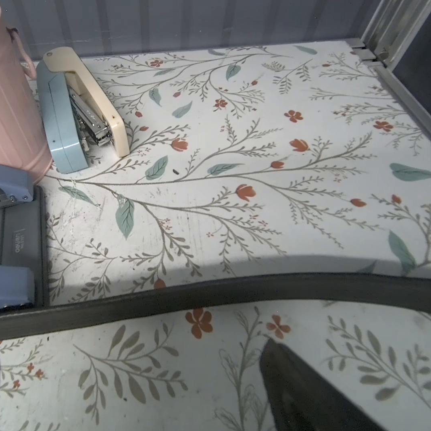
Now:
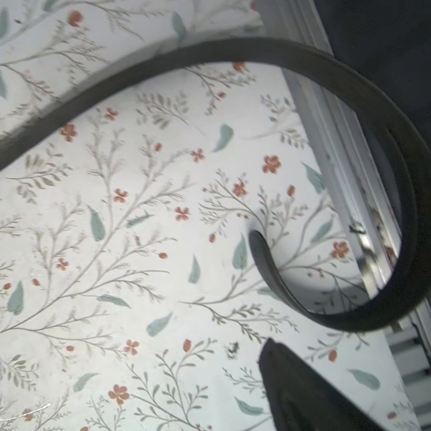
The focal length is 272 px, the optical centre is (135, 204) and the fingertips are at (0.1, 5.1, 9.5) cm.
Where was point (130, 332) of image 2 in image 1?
out of view
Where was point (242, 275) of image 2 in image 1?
out of view
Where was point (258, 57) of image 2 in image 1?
out of view
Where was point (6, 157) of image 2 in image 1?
[94, 312]
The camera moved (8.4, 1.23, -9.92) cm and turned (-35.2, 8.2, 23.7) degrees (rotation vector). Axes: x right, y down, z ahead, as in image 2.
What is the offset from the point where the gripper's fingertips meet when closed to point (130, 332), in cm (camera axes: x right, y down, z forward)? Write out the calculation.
Same point in image 1: out of view, so can't triangulate
Depth ≈ 27.1 cm
Right of the camera ≈ -0.5 cm
Down from the camera ≈ 11.9 cm
From the fingertips = (right, down, depth) − fingertips = (-0.5, 11.9, 27.1) − (0.1, 5.1, 9.5) = (-0.6, 6.8, 17.6) cm
Between the fingers? no
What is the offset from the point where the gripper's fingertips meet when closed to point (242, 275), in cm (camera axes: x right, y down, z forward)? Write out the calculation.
Same point in image 1: out of view, so can't triangulate
Depth ≈ 26.1 cm
Right of the camera ≈ 10.3 cm
Down from the camera ≈ 6.4 cm
From the fingertips = (right, down, depth) − fingertips = (10.3, 6.4, 26.1) − (0.1, 5.1, 9.5) = (10.2, 1.3, 16.6) cm
Between the fingers? no
